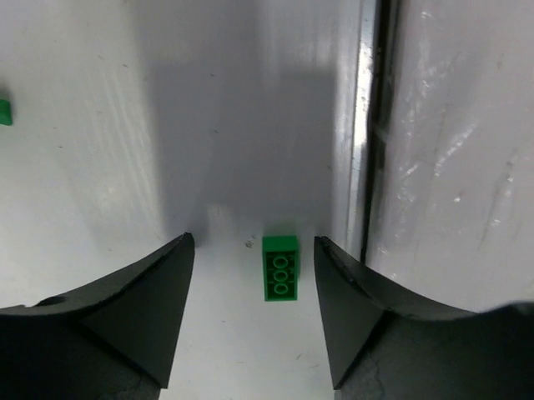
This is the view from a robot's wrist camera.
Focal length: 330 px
Seen from the camera, which direction should I sweep my arm to get from the metal rail at (363, 125) over to the small green rectangular plastic brick at (281, 267): right or left?
Left
Which word wrongly describes where the small green rectangular plastic brick at (281, 267) is relative to the metal rail at (363, 125), left or right?
Right
Reading the photo row by row from the bottom, which of the metal rail at (363, 125) or the small green rectangular plastic brick at (281, 267) would you reach first?
The small green rectangular plastic brick
